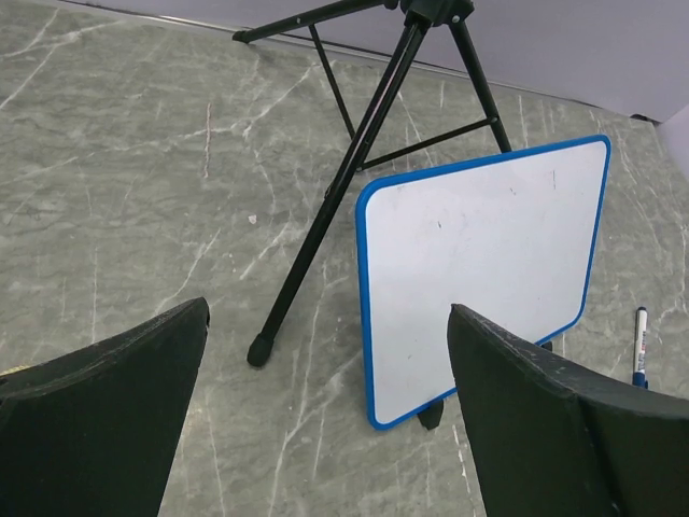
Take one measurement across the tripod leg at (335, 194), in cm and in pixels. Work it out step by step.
True size ≈ 30.2 cm
Endpoints: (253, 366), (419, 21)
Apparent size = √((419 - 253)² + (366 - 21)²) = 383 px
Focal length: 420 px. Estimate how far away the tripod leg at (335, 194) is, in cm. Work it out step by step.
Depth = focal length × true size / apparent size = 420 × 30.2 / 383 = 33.1 cm
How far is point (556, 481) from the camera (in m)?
0.073
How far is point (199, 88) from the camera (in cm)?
48.7
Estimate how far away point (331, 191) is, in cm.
33.6
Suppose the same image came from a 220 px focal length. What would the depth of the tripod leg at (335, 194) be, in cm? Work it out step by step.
Depth = focal length × true size / apparent size = 220 × 30.2 / 383 = 17.3 cm
